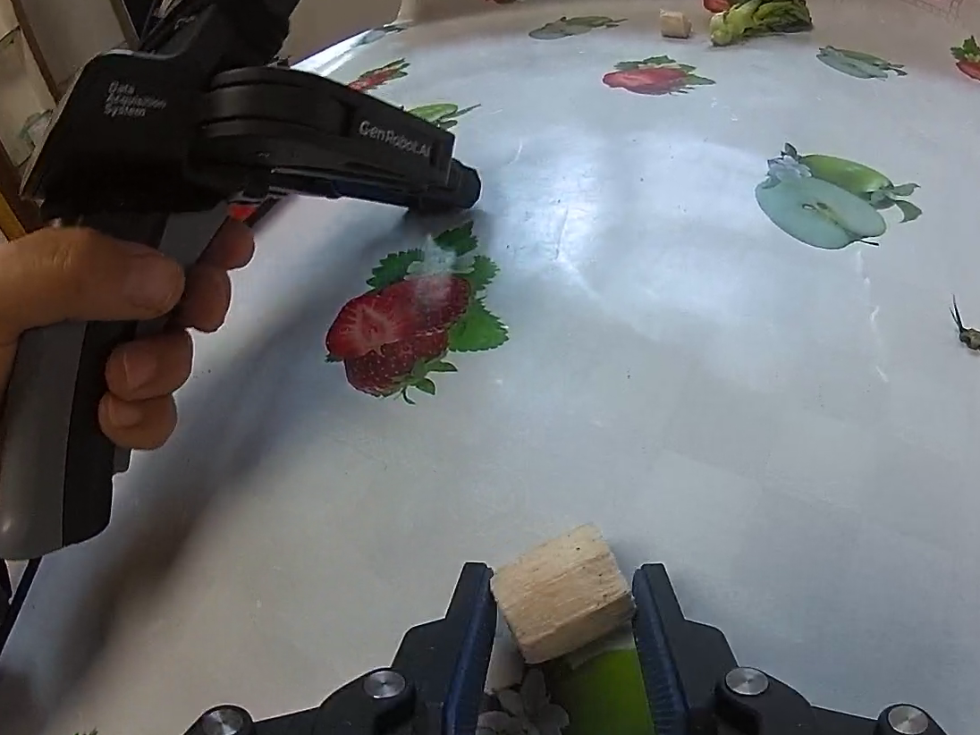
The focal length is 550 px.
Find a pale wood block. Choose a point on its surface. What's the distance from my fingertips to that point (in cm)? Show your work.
Where the fingertips would meet: at (564, 589), depth ≈ 12.9 cm
Pale wood block: at (562, 595), depth ≈ 10.9 cm
Ahead = object depth - fingertip depth = 10.9 - 12.9 = -2.0 cm
Right of the fingertips ≈ -0.1 cm
Down from the fingertips ≈ -0.5 cm
Distance = √(ahead² + right² + down²) = √((-2.0)² + (-0.1)² + (-0.5)²) = 2.1 cm
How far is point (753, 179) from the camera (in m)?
0.223
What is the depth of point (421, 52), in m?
0.436
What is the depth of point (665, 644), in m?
0.090
